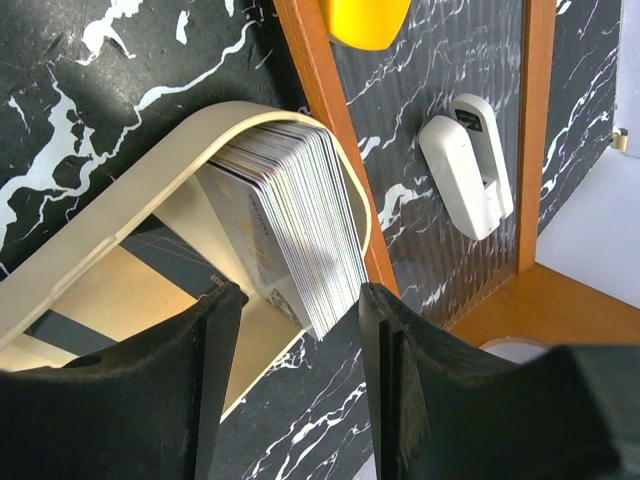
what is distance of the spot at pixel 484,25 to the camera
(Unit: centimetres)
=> Around 24.1 cm.
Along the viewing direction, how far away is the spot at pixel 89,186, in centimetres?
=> Depth: 14.9 cm.
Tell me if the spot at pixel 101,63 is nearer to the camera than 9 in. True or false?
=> True
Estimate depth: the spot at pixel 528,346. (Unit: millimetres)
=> Its depth is about 346 mm.
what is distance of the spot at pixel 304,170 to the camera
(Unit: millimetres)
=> It's 136 mm away.
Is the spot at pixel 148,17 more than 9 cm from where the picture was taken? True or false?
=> True
